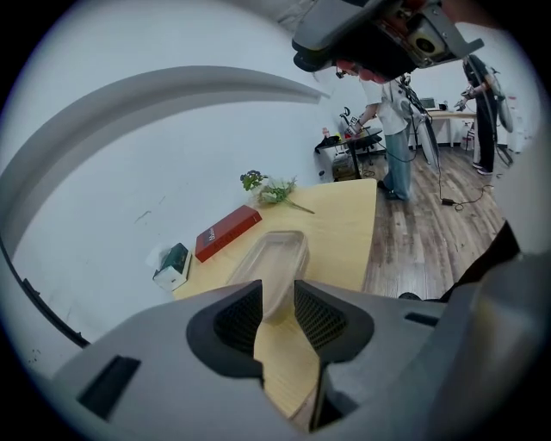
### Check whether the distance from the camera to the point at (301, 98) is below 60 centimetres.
No

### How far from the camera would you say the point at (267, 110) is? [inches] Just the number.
32.8

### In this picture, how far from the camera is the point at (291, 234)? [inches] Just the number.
9.0

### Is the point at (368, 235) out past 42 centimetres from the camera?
No

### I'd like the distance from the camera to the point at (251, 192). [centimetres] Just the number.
55.7

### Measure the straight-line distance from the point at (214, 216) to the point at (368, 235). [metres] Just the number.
0.592

